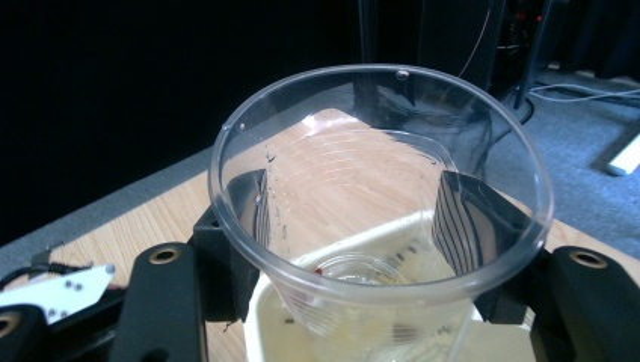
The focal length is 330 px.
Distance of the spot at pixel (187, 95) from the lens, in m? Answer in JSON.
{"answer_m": 1.2}
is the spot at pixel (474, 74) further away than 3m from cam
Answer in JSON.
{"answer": false}
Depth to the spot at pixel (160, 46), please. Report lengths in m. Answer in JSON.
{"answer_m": 1.1}
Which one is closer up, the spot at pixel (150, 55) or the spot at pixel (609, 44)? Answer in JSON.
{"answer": "spot at pixel (150, 55)"}
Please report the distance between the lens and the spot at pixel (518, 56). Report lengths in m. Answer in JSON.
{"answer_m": 1.5}
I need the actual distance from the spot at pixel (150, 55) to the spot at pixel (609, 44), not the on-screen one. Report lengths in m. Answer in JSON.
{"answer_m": 2.0}
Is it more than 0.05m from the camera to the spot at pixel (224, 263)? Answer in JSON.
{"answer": true}
